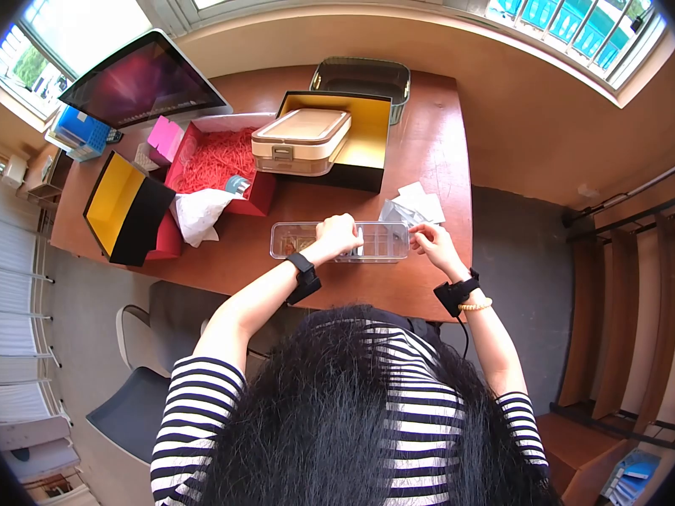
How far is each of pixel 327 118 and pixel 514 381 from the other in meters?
0.69

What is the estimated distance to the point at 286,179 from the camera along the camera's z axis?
627mm

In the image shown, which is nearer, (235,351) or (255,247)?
(235,351)

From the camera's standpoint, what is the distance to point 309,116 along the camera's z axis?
0.60 meters

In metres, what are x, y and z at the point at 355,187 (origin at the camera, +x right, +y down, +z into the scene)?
(0.045, -0.160, 0.616)

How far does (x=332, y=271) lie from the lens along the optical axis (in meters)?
0.60

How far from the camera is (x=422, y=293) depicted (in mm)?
577

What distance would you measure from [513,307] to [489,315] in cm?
121.3

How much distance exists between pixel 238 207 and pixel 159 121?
0.33 metres

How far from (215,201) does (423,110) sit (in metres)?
0.64

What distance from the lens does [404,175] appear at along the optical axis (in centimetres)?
63.1

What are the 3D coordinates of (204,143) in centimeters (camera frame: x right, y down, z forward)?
(-39.2, -32.2, 64.2)

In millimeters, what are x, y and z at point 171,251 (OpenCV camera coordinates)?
(-448, -4, 598)

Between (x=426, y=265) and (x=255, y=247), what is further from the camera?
(x=255, y=247)

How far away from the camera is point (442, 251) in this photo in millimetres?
444

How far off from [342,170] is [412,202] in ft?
0.60

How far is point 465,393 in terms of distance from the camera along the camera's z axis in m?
0.21

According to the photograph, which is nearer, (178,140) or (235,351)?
(235,351)

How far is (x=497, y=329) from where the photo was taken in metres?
0.35

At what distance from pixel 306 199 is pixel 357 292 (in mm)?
259

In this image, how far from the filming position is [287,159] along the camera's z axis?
0.44 metres
